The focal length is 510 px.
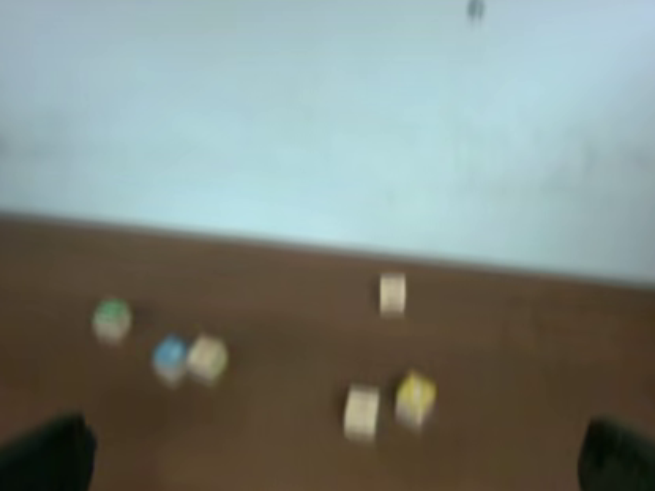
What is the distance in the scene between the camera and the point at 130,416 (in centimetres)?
54.5

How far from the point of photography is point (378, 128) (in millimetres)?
615

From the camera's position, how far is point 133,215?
791 millimetres

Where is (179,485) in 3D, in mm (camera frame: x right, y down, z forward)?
(-142, 229, 485)

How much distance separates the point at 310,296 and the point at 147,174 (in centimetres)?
29.3

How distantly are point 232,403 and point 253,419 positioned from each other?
1.24 inches

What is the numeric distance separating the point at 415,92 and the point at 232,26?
0.712ft

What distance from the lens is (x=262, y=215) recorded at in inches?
29.05

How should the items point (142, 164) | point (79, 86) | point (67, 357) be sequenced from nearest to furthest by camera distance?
point (67, 357) < point (79, 86) < point (142, 164)

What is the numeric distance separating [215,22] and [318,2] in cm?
12.1

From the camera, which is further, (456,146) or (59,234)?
(59,234)

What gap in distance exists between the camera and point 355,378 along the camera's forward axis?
575 millimetres

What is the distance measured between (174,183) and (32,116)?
8.26 inches

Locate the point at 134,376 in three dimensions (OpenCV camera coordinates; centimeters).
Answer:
(-22.0, 15.0, 58.4)

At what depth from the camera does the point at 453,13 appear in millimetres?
516

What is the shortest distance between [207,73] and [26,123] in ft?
0.98

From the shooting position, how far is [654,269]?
665 millimetres

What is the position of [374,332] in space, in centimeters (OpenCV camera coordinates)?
(5.8, 10.6, 62.5)

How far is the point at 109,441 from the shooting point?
0.52 meters

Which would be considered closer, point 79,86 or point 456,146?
point 456,146

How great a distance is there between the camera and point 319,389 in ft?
1.85

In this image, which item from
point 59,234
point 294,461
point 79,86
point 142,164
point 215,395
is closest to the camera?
point 294,461

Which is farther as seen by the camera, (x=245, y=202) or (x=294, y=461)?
(x=245, y=202)
